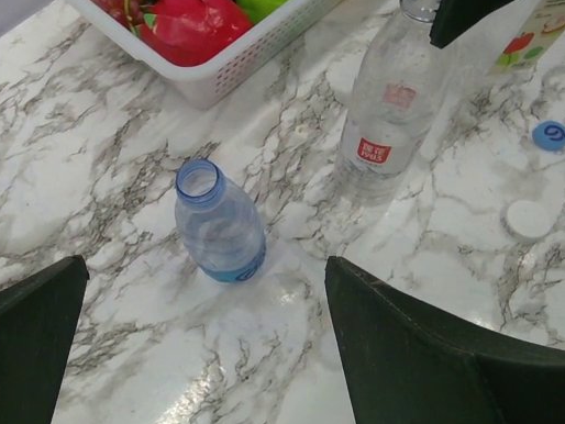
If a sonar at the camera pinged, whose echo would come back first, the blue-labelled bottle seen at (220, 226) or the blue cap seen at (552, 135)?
the blue-labelled bottle
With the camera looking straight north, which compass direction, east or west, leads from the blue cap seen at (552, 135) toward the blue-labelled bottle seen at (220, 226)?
west
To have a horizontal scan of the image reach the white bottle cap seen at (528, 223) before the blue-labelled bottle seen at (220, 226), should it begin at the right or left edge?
right
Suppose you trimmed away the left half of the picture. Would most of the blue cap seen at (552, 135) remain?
yes
